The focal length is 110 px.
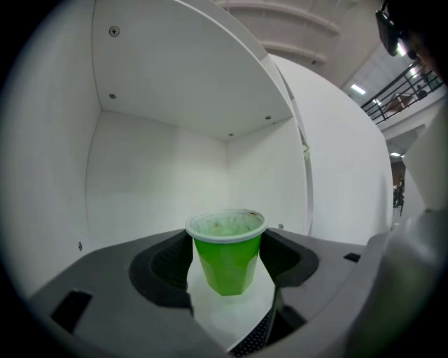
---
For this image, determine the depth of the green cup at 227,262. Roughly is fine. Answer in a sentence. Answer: In camera coordinates, the green cup at 227,262 has a depth of 7cm.
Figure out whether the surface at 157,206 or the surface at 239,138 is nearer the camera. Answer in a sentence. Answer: Between the surface at 239,138 and the surface at 157,206, the lens is nearest to the surface at 157,206.
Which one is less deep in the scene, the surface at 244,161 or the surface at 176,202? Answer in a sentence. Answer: Between the surface at 244,161 and the surface at 176,202, the one closer to the camera is the surface at 176,202.
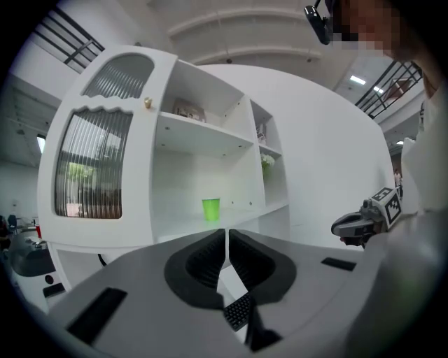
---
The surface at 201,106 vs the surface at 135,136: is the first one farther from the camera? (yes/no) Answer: Yes.
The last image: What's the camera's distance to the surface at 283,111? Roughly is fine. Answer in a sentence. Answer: Along the camera's viewing axis, the surface at 283,111 is 73cm out.
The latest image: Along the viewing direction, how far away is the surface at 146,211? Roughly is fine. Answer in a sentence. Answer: Measured from the camera, the surface at 146,211 is 18cm away.
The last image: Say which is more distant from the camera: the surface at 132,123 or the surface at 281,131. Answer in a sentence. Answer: Of the surface at 132,123 and the surface at 281,131, the one sitting further away is the surface at 281,131.
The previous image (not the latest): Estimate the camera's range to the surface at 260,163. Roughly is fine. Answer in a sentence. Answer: The surface at 260,163 sits 28cm from the camera.
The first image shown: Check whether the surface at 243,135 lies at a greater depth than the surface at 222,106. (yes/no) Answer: Yes.
